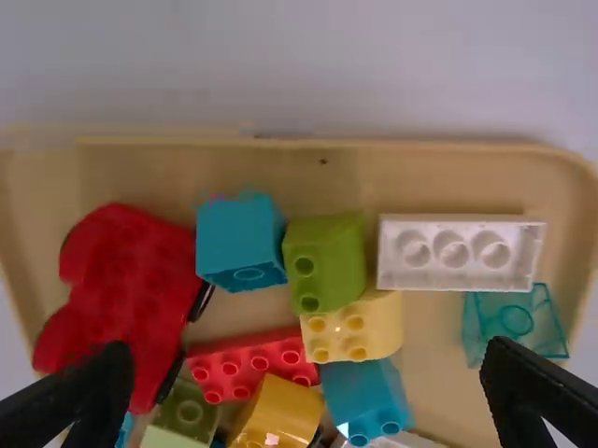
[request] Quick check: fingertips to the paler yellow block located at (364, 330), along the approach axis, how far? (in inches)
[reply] 2.0in
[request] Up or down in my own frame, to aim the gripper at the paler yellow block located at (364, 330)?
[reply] down
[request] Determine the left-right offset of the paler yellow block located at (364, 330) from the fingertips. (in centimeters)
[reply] 2.4cm right
